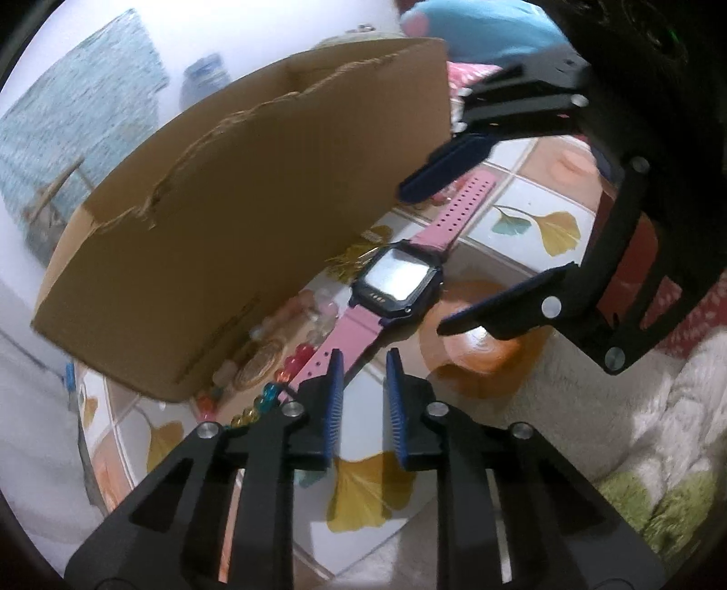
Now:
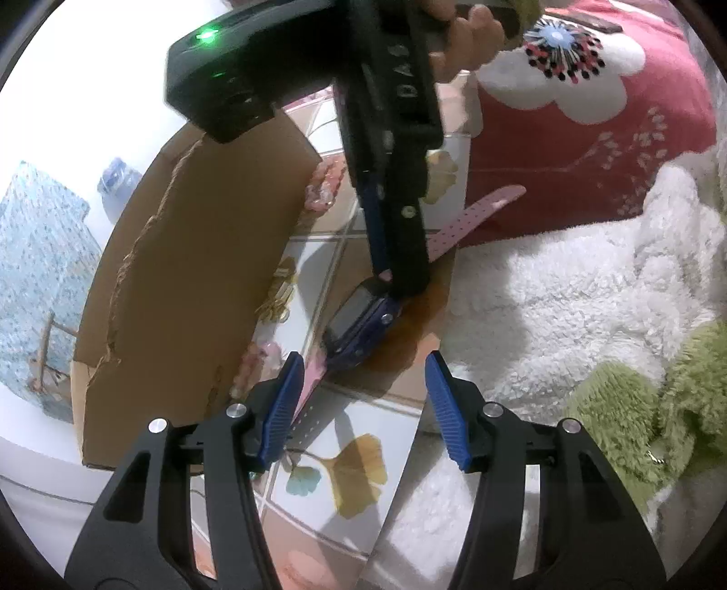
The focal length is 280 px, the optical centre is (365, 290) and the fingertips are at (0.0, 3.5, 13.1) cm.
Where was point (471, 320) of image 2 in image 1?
[541, 381]
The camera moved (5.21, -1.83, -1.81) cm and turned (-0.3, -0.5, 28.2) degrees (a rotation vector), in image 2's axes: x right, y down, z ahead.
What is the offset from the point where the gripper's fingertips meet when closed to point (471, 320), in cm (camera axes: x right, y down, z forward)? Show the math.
Same point in image 1: (541, 381)
Lens distortion: too large to triangulate
Depth ≈ 13.8 cm
Right of the camera ≈ 5.6 cm
Down from the camera ≈ 1.6 cm
Offset = (right, down, depth) - fingertips = (5.6, 1.6, 13.8) - (0.0, 3.5, 13.1) = (5.6, -1.9, 0.7) cm
If I closed now, would that point be between the fingertips? no
